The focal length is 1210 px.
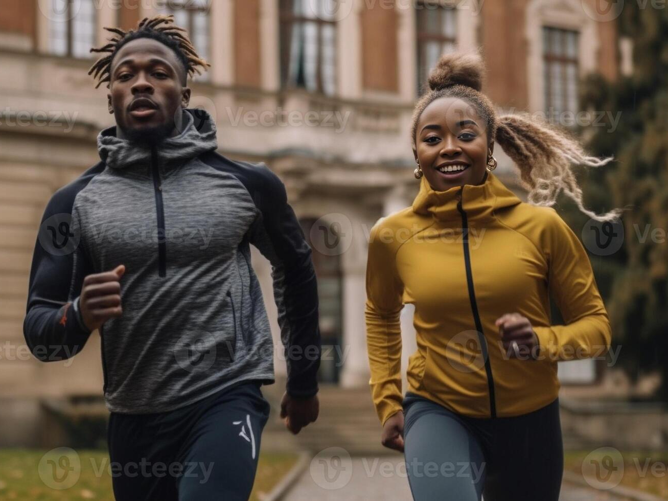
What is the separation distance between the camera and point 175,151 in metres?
4.51

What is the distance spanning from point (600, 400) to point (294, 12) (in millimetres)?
10896

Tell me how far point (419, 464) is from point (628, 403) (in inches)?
913

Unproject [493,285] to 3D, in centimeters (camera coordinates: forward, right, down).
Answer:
(458, 60, 13)

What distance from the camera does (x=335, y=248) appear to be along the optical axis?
25.7 meters

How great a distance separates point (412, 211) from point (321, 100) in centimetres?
1991

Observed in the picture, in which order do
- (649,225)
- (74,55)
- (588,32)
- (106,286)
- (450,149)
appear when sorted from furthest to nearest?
(588,32), (74,55), (649,225), (450,149), (106,286)

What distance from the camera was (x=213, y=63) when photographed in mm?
23882

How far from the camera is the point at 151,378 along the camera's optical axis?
4.27 m

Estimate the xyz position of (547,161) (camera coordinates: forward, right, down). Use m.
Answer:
(5.40, 0.95, -0.40)

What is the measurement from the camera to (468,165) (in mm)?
4797

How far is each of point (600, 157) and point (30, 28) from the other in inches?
406

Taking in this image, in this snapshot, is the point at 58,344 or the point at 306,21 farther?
the point at 306,21

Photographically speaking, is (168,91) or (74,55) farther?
(74,55)

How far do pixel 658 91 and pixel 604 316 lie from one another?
14989mm

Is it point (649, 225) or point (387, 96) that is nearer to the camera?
point (649, 225)

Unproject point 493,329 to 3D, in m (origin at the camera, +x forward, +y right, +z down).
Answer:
(4.58, 0.60, 0.30)

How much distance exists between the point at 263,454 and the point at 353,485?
11.9 ft

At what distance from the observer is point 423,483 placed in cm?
443

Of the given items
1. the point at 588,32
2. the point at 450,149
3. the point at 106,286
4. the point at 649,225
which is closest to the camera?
the point at 106,286

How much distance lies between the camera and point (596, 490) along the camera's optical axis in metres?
14.0

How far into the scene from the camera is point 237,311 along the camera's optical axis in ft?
14.4

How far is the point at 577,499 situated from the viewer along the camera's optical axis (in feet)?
43.2
